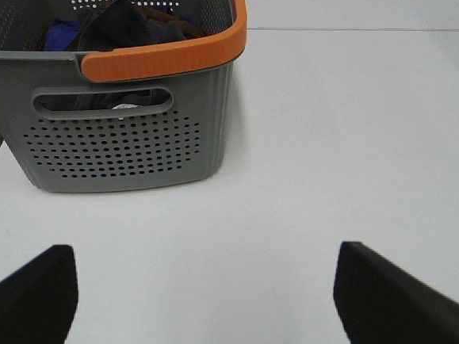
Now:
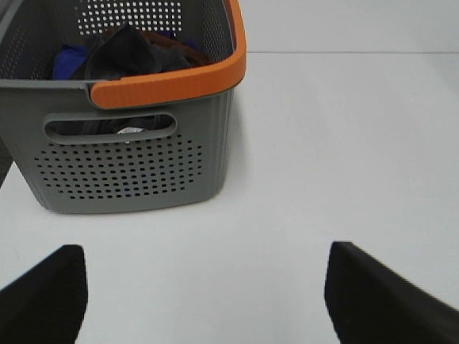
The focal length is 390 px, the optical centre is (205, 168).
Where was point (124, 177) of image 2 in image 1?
[118, 155]
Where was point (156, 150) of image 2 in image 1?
[151, 127]
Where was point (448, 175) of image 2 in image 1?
[451, 156]
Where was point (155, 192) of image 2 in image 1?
[151, 170]
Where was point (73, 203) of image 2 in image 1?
[65, 181]
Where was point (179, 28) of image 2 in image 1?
[176, 3]
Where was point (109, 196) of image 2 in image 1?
[103, 175]
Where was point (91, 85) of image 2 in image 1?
[81, 56]
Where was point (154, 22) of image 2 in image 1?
out of view
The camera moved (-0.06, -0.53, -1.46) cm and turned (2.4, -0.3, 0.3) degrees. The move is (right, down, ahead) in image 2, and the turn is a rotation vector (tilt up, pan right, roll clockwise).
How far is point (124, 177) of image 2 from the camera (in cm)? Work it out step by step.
Match in image 1: (118, 155)
Lens distortion: small
Corrected for the turn = (118, 155) rotated by (-2.4, 0.3, -0.3) degrees = (120, 172)
Disparity in y = 172 - 177 = -5 px, too small to triangulate
Depth: about 42.3 cm
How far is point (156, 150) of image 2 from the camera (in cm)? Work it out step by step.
Match in image 1: (151, 127)
Lens distortion: small
Corrected for the turn = (151, 127) rotated by (-2.4, 0.3, -0.3) degrees = (153, 144)
Disparity in y = 144 - 150 = -6 px, too small to triangulate
Depth: about 39.4 cm
